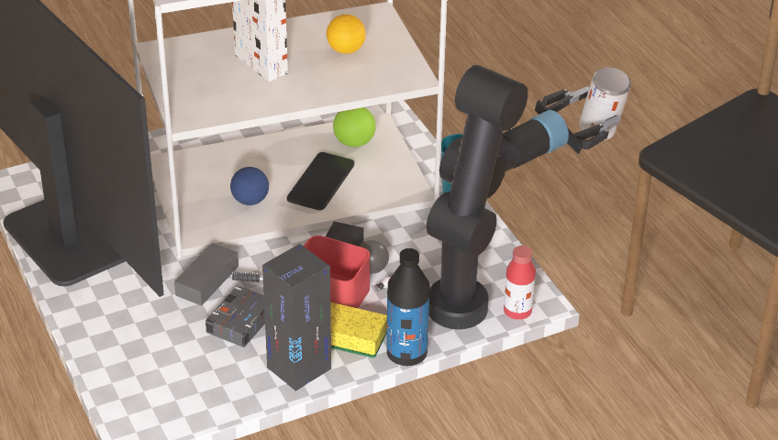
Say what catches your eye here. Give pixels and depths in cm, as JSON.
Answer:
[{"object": "box", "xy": [238, 316], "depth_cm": 272.5}]

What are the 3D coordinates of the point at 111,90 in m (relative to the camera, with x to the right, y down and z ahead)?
(-0.406, -0.190, 2.505)

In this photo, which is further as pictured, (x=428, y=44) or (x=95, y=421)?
(x=428, y=44)

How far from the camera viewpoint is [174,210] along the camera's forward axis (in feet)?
9.216

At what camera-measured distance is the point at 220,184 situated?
9.865 feet

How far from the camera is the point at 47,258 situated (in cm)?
285.6

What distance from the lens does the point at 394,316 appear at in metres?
2.628

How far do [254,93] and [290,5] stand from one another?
2.218 metres

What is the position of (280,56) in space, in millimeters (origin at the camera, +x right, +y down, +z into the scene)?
(-179, -270, 2816)

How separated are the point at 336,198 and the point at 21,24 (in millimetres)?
623

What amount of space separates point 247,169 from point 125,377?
18.24 inches

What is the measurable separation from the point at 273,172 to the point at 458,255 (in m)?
0.499

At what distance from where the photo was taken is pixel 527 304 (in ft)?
9.035

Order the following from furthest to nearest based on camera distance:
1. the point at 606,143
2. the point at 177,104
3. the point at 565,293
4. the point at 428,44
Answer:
the point at 428,44 > the point at 606,143 > the point at 565,293 > the point at 177,104

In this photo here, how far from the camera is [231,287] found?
2.821 meters

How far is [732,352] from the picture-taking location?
388.4 centimetres

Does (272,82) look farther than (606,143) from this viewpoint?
No

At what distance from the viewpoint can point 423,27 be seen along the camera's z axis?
16.082 ft
